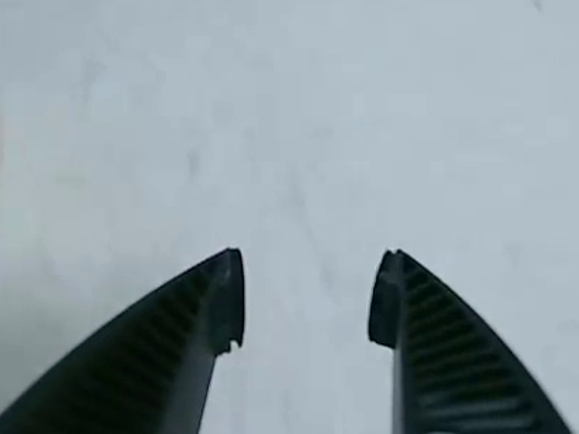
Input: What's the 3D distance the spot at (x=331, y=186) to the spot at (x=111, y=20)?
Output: around 11.9 centimetres
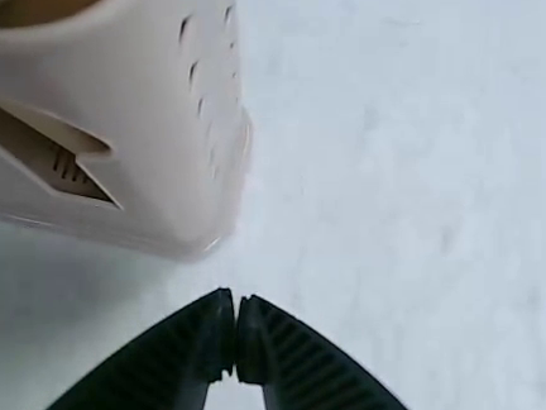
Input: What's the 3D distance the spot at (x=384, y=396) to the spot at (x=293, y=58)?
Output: around 18.8 centimetres
